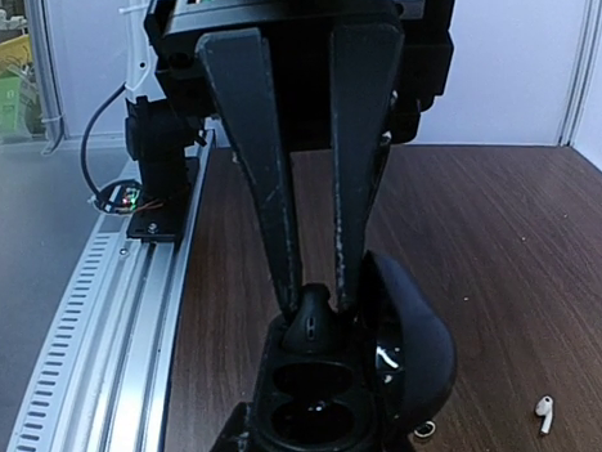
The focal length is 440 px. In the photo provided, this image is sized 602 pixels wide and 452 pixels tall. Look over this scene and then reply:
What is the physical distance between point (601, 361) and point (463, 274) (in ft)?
0.592

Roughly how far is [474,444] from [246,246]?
12.45 inches

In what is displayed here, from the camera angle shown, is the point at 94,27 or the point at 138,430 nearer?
the point at 138,430

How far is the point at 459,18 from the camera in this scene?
65.4 cm

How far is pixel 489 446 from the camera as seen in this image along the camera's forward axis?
0.961ft

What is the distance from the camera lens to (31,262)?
1.460ft

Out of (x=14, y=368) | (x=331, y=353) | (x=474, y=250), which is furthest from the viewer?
(x=474, y=250)

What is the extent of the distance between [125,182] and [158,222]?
5.14 inches

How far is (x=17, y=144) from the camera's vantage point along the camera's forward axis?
0.698 metres

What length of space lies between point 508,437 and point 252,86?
1.090 ft

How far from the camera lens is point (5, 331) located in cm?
36.0

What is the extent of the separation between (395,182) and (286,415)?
0.569 metres

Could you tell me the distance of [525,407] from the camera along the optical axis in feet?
1.043

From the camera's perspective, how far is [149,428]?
0.301m

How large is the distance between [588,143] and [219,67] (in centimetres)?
88.2

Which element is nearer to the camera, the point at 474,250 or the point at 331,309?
the point at 331,309

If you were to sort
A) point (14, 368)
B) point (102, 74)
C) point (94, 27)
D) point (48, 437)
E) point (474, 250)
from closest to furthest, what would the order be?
1. point (48, 437)
2. point (14, 368)
3. point (474, 250)
4. point (94, 27)
5. point (102, 74)

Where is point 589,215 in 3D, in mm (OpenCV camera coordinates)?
(431, -8, 554)

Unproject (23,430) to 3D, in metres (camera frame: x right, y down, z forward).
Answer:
(-0.224, 0.171, 0.280)

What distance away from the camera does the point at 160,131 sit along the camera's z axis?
18.62 inches

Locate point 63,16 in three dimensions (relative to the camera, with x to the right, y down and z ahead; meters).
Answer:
(-0.394, -0.338, 0.586)

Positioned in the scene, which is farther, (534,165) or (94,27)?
(534,165)

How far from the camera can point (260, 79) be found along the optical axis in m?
0.107
